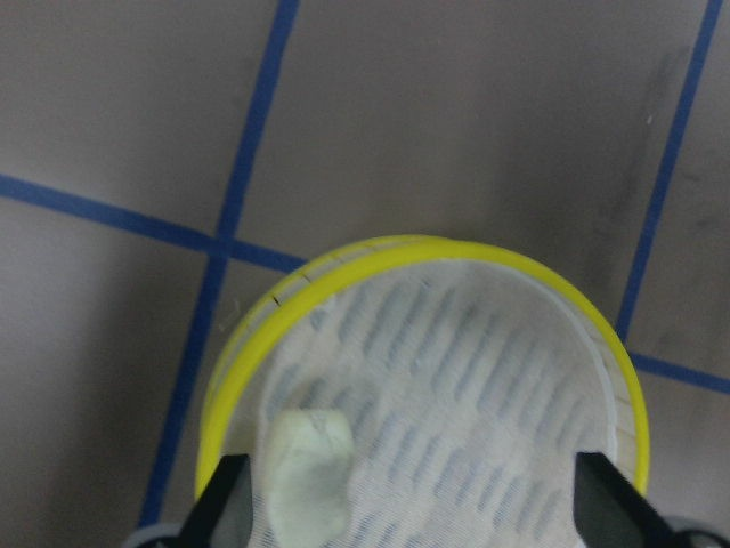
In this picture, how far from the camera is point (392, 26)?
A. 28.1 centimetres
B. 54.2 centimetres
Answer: A
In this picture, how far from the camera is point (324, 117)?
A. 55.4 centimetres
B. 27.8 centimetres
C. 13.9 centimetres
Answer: B
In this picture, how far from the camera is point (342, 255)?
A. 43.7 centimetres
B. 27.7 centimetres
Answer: B
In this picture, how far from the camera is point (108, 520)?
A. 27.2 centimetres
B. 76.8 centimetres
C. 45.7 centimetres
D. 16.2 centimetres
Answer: A
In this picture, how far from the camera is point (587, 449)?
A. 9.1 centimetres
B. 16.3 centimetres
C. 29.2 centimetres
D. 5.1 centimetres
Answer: C
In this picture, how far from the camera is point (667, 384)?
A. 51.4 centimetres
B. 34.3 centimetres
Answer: B
